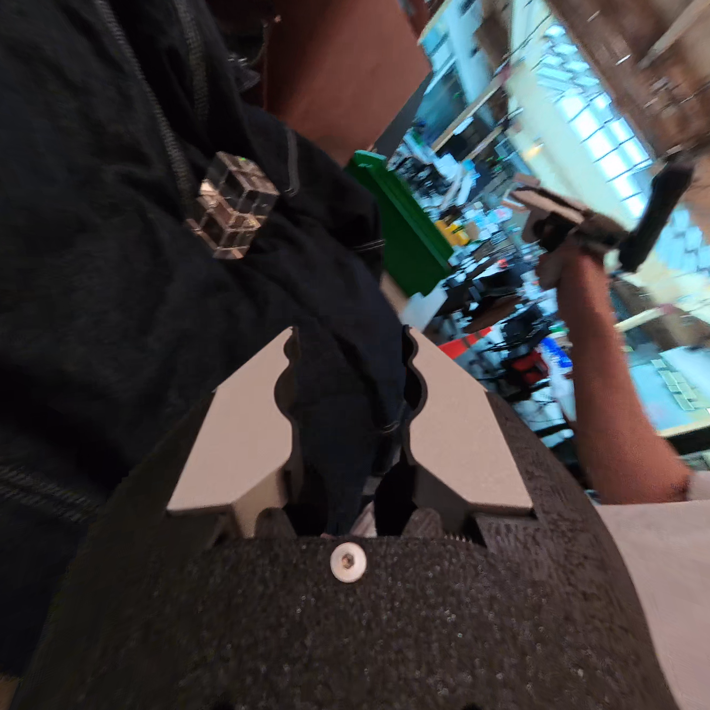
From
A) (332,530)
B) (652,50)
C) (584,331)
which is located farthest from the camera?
(652,50)

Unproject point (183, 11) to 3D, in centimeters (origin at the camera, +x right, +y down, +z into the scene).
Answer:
(-13.8, -27.7, 24.0)

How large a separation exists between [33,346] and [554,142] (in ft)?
22.393

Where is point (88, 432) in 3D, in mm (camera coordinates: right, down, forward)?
(-123, 36, 137)

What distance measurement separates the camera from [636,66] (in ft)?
11.544

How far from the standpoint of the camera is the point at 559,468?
70 millimetres

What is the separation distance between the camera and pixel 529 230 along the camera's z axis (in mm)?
431

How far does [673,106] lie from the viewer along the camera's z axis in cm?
353.0

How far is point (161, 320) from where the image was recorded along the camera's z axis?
0.177 m

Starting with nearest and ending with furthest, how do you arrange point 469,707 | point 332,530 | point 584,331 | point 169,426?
1. point 469,707
2. point 169,426
3. point 332,530
4. point 584,331

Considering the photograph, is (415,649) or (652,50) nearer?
(415,649)

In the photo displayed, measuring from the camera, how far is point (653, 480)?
0.326 meters

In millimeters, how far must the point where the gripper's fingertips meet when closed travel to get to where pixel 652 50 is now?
5479

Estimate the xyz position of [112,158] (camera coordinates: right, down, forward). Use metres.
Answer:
(-0.174, -0.141, 0.214)

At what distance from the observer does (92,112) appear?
0.209 metres

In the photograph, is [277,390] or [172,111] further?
[172,111]

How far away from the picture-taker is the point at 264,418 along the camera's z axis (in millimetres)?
82

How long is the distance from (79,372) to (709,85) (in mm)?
5807

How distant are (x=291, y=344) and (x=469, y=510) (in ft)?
0.276

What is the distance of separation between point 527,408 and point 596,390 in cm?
443.6

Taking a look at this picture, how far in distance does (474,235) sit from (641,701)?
4443mm

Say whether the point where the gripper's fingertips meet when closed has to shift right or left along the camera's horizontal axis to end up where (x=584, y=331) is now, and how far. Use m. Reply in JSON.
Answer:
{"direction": "right", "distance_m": 0.298}

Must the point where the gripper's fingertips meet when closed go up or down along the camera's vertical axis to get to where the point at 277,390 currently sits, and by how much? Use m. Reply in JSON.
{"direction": "down", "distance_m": 0.026}

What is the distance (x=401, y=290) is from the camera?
0.630m

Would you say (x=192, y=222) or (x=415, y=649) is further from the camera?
(x=192, y=222)

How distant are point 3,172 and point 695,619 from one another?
0.431m

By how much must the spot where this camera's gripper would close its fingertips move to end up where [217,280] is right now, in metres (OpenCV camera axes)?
(-0.105, -0.042, 0.074)
